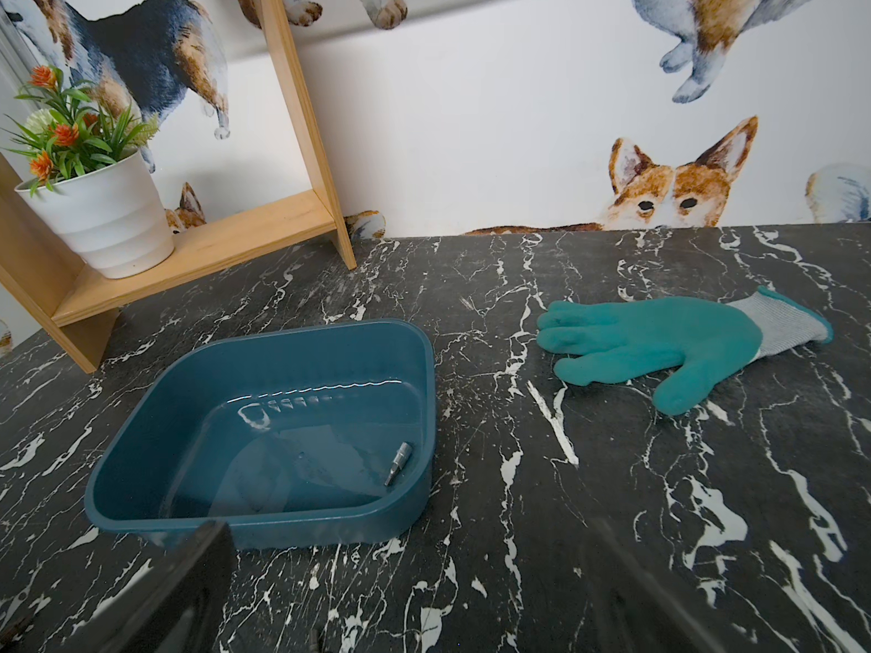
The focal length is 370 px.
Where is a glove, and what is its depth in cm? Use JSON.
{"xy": [636, 338], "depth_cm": 32.6}
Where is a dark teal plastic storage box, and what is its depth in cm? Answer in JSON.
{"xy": [260, 439], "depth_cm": 34.0}
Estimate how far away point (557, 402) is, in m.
0.31
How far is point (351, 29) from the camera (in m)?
0.48
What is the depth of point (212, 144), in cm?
63.4
